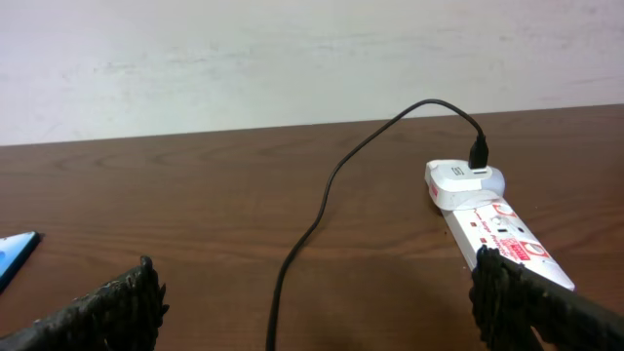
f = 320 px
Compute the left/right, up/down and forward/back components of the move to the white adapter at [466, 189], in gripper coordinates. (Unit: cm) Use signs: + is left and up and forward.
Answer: [-15.6, -7.4, 20.9]
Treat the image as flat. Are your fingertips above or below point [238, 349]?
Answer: Above
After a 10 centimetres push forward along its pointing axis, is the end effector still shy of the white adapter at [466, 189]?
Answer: Yes
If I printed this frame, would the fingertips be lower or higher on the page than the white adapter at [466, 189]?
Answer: Lower
